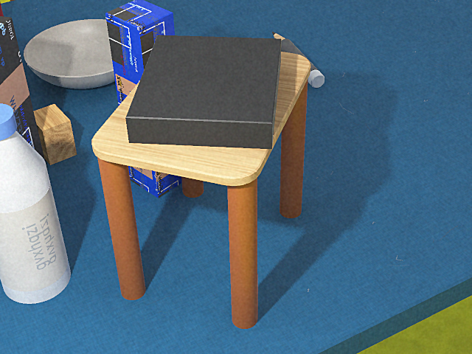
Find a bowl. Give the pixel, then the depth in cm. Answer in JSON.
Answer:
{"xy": [72, 54], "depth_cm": 91.7}

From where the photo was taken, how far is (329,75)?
878mm

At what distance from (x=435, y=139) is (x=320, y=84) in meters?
0.155

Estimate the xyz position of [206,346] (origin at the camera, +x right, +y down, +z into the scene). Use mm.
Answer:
(-23, 132, 565)

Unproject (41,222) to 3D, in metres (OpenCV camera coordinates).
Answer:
(-0.150, 0.035, 0.561)

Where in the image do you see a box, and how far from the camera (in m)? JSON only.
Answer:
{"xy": [207, 93], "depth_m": 0.514}

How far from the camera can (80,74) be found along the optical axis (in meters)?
0.884

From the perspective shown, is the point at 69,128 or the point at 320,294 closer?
the point at 320,294

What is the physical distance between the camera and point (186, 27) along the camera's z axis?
38.68 inches

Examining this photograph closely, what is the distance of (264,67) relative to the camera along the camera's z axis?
1.772ft

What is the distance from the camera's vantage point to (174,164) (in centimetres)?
48.7

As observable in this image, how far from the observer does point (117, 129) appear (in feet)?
1.707

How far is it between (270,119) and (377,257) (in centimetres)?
21.1

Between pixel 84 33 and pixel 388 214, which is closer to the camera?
pixel 388 214

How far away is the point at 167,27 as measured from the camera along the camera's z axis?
0.614 m

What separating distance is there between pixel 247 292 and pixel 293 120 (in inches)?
6.01

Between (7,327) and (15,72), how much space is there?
0.732ft

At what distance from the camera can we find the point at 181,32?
973 mm

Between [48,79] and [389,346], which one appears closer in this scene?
[48,79]
